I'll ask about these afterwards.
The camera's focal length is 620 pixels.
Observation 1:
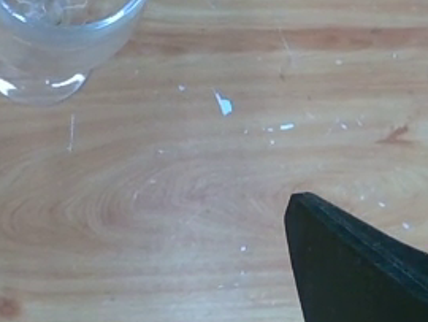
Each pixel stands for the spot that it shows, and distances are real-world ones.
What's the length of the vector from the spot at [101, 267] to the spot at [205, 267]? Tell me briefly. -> 6.1 cm
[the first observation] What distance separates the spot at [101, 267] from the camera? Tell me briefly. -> Estimated at 35.4 cm.
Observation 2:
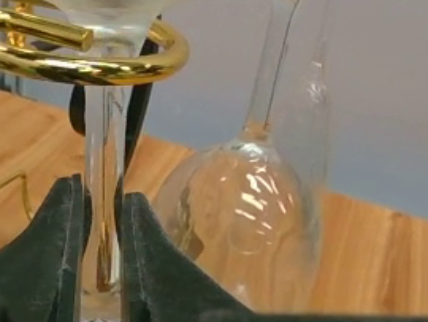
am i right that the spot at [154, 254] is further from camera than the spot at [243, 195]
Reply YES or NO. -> NO.
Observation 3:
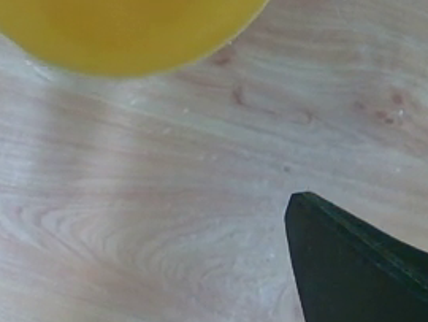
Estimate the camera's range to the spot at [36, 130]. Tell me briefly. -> Looks like 29.7 cm.
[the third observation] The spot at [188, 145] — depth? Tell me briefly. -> Approximately 31.0 cm.
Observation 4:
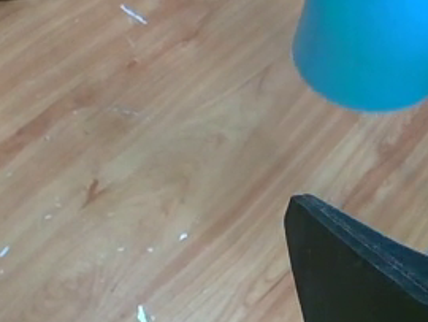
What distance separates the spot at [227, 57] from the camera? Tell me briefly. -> Depth: 51.4 cm.
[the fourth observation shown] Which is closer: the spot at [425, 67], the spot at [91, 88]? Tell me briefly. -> Should be the spot at [425, 67].
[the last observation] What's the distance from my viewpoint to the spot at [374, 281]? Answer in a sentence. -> It's roughly 10.7 cm from the lens.
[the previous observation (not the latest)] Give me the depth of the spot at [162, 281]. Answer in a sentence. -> It's about 32.0 cm away.
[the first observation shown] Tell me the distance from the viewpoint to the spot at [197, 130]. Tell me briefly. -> Around 37.4 cm.
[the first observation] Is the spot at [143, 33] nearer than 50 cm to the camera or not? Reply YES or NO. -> YES.
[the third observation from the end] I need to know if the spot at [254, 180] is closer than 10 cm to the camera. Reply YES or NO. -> NO.
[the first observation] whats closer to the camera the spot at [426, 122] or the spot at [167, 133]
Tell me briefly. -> The spot at [167, 133], by the look of it.
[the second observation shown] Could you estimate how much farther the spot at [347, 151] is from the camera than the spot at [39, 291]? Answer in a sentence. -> The gap is 59.9 cm.
